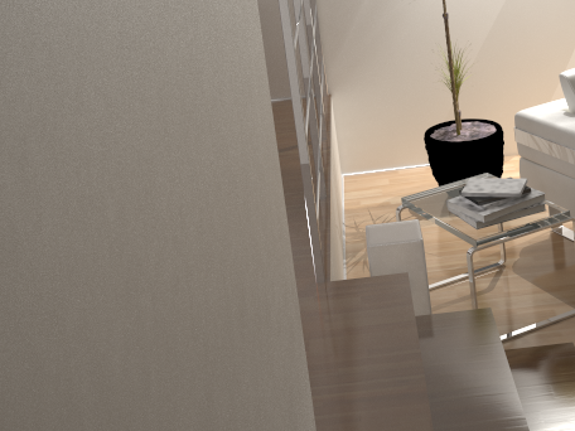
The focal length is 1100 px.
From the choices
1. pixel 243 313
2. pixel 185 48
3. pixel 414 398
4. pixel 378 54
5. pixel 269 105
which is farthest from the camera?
pixel 378 54

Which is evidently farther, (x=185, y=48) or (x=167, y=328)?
(x=185, y=48)

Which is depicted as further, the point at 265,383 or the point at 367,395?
the point at 367,395

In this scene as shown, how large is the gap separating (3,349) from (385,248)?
10.7ft

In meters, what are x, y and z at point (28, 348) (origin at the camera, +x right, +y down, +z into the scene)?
(-0.14, 0.07, 0.61)

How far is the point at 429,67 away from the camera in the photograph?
5715 mm

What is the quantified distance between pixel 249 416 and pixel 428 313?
249 cm

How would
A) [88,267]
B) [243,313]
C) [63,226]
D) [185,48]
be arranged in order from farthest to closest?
[243,313]
[185,48]
[88,267]
[63,226]

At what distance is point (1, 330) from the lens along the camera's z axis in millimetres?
575

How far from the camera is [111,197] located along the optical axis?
82 cm

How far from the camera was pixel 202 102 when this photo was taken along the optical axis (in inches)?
51.0

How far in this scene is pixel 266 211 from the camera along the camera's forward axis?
1.90 metres

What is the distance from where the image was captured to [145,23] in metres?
1.00

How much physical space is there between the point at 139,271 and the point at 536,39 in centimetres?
504

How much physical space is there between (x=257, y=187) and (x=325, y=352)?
4.89ft

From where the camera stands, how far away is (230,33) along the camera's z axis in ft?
5.35

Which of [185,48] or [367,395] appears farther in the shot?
[367,395]

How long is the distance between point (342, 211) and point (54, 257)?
4.79 metres

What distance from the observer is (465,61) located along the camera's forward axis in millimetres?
5695

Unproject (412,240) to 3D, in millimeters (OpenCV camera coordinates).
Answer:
(421, 78, 3790)

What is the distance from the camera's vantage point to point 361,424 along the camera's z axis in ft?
9.39

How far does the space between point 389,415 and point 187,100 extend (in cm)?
183

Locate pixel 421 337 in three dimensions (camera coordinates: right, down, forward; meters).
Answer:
(0.42, 0.36, 3.55)
